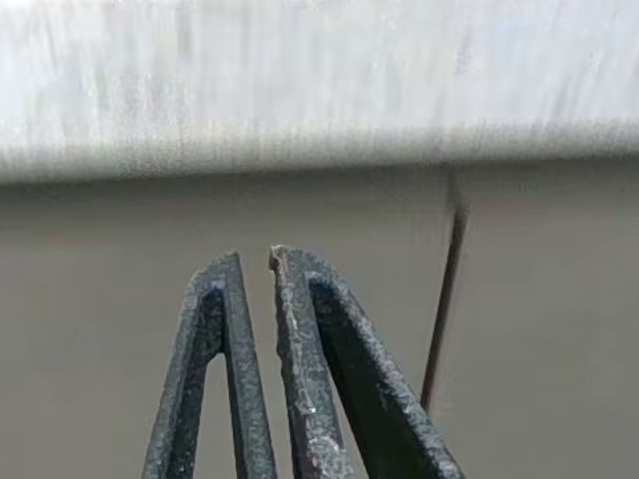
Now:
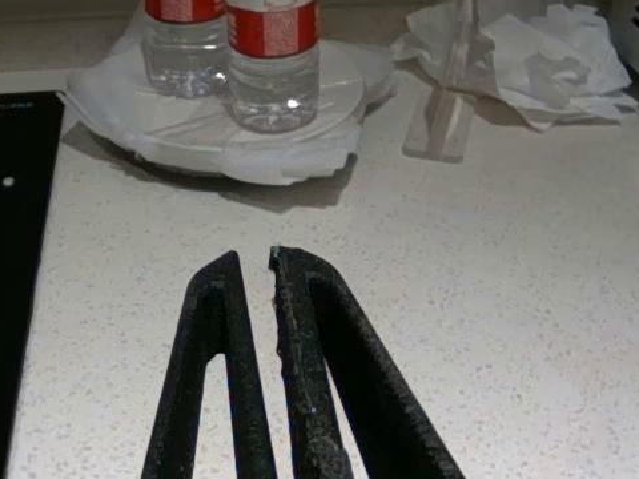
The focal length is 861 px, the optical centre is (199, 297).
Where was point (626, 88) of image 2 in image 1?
out of view
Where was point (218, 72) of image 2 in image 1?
out of view
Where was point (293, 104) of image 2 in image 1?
out of view
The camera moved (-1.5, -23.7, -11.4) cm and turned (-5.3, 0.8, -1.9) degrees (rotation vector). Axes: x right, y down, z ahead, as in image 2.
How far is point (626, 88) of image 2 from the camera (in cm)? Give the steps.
Match in image 1: out of view, so can't triangulate
Depth by eye ≈ 67.6 cm
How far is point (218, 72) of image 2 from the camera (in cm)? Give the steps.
Match in image 1: out of view, so can't triangulate
Depth by eye ≈ 63.6 cm
